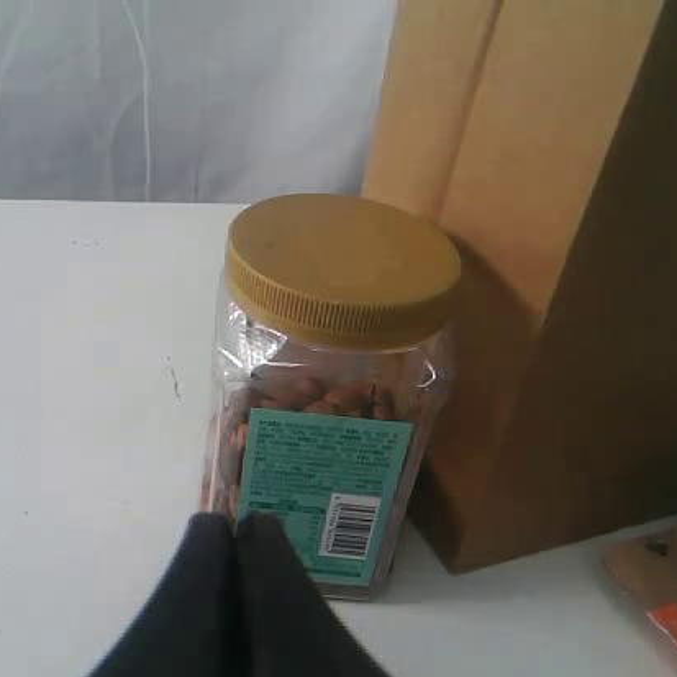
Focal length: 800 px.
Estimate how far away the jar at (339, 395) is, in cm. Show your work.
Actual size ≈ 8.3 cm
Edge pixels: (214, 386), (441, 404)
Apparent size = √((441 - 214)² + (404 - 386)²) = 228 px
Depth = focal length · actual size / apparent size = 800 · 8.3 / 228 = 29.1 cm
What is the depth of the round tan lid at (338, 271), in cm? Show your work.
Actual size ≈ 7.7 cm
Edge pixels: (226, 263), (457, 280)
Apparent size = √((457 - 226)² + (280 - 263)²) = 232 px
Depth = focal length · actual size / apparent size = 800 · 7.7 / 232 = 26.6 cm
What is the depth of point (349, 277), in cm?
26.6
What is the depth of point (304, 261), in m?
0.27
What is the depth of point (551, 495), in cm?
36.6
